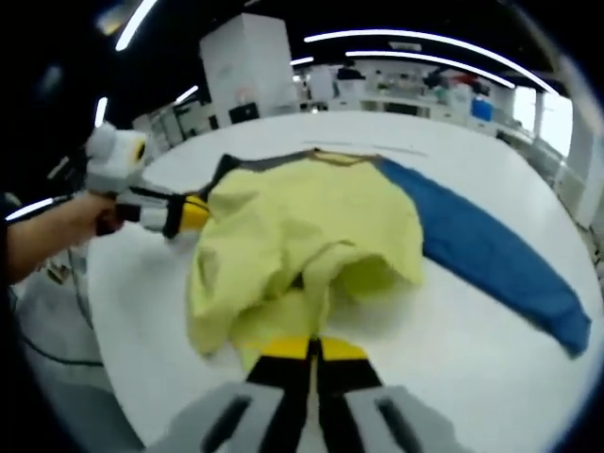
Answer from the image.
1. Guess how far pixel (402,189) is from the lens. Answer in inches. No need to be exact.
9 inches
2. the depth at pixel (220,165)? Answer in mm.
315 millimetres
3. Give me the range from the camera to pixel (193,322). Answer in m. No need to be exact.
0.11 metres
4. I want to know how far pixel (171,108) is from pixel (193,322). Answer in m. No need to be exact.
6.16 metres
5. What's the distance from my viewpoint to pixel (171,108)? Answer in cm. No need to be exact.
339 centimetres
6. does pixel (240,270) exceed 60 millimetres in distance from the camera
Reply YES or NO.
YES
